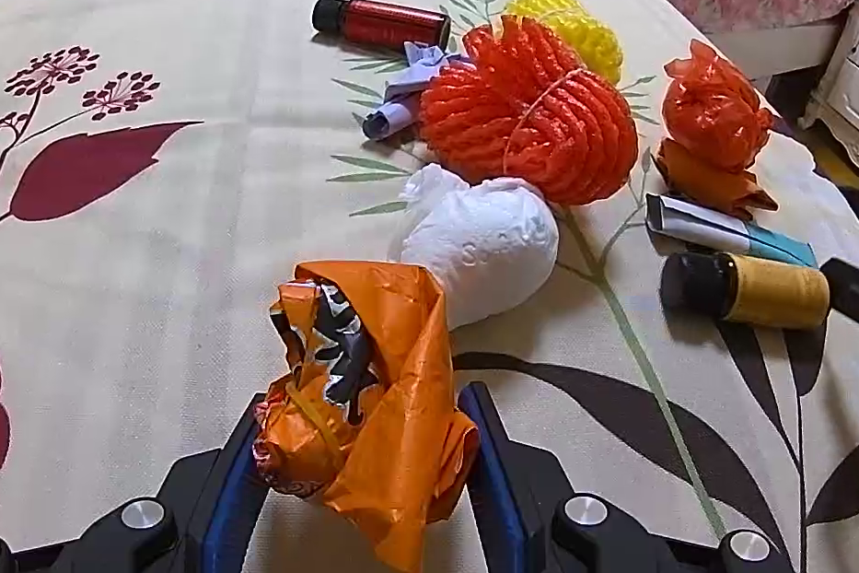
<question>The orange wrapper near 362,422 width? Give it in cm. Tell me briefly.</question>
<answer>For the orange wrapper near 362,422, the width is 3.9cm.</answer>
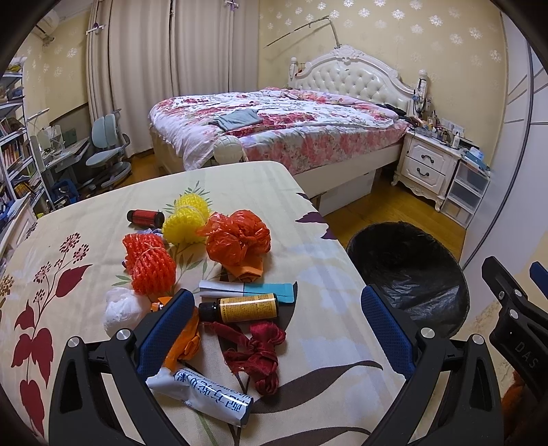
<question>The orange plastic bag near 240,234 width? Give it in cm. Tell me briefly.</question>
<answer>For the orange plastic bag near 240,234, the width is 4.5cm.</answer>
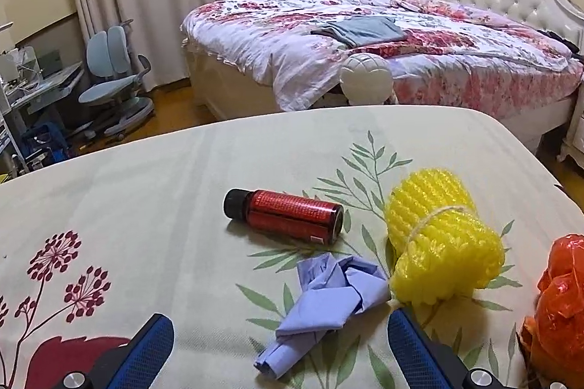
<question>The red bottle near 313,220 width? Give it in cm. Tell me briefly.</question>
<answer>For the red bottle near 313,220, the width is 2.2cm.</answer>
